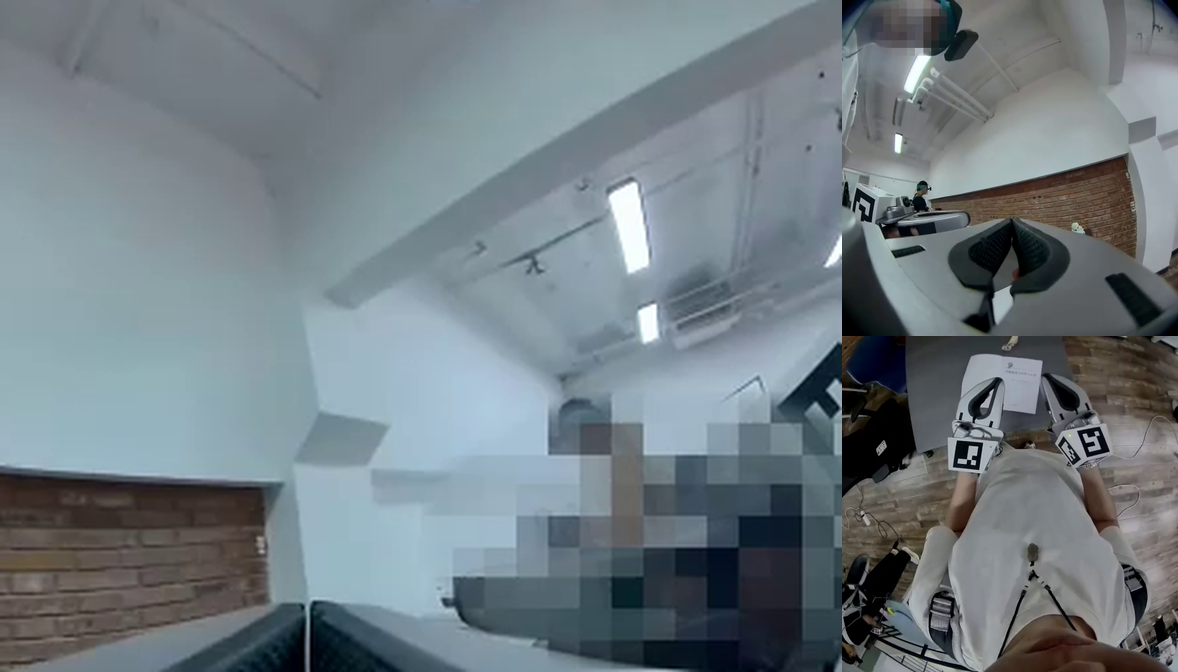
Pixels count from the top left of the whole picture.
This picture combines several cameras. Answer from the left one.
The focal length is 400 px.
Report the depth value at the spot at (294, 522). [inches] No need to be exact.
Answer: 52 inches
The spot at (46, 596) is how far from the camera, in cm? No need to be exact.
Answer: 63 centimetres
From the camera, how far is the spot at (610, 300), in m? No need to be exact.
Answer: 4.33 metres
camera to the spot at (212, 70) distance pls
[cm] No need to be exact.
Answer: 168 centimetres
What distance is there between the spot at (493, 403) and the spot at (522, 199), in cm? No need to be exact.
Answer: 225 centimetres
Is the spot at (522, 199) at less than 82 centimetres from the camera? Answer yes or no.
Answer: no
